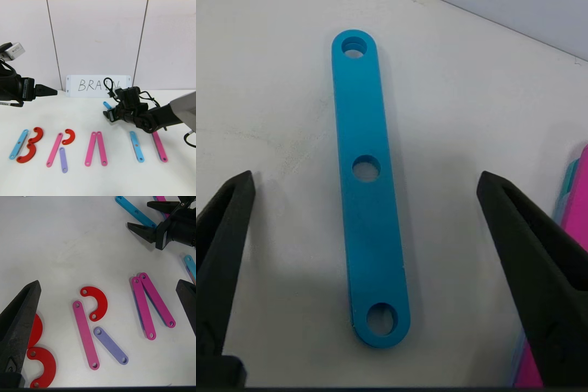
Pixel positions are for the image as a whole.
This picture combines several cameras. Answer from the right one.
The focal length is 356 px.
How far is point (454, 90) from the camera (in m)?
0.140
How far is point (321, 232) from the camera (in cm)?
12.3
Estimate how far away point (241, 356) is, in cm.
11.1
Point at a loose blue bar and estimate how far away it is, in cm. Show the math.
Pixel: (370, 218)
Edge pixels: (354, 30), (383, 348)
Span in pixels = sqrt((383 - 354)**2 + (348 - 30)**2) = 319 px
Actual span ~ 11.6 cm
Depth = focal length * actual span / span in pixels = 356 * 11.6 / 319 = 12.9 cm
